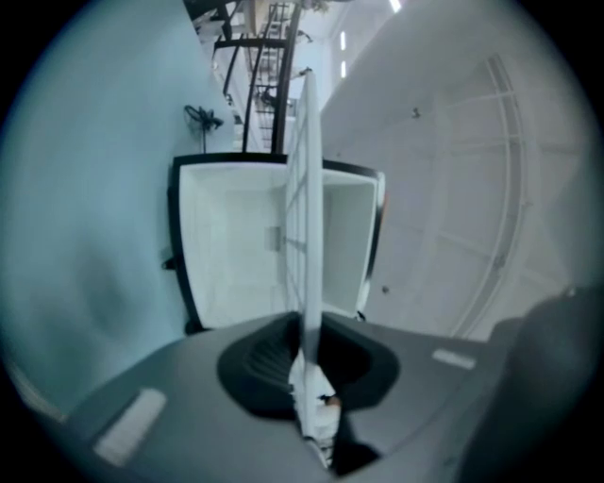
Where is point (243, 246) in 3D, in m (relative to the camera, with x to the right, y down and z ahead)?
(-0.203, 0.019, 0.456)

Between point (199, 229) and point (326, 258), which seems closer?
point (199, 229)

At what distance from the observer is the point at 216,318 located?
303 millimetres

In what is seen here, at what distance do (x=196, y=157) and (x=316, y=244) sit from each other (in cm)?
28.3

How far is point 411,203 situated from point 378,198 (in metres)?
2.266

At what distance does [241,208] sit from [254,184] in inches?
4.08

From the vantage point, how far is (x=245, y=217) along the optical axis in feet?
1.431

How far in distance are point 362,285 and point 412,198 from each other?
2315 millimetres

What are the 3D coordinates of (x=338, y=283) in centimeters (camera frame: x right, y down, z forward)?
(11.3, 13.8, 44.4)

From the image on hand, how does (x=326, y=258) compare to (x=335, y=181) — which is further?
(x=326, y=258)

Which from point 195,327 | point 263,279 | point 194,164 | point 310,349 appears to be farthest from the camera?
point 263,279

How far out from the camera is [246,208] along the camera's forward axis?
0.431 m

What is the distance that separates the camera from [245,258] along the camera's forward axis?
46.6 centimetres

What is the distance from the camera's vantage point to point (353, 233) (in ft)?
1.215

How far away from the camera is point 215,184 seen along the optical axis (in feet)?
1.034

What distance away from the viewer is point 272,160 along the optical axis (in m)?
0.238

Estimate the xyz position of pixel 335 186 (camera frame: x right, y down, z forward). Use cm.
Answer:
(8.7, -15.0, 36.7)

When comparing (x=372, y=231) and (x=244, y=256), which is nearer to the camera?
(x=372, y=231)

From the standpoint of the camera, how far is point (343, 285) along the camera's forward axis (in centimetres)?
41.7

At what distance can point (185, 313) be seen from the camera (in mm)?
272

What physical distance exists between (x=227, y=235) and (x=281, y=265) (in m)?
0.210

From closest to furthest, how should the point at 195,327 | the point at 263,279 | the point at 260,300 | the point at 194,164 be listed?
the point at 194,164, the point at 195,327, the point at 260,300, the point at 263,279

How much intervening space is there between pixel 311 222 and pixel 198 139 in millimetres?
453
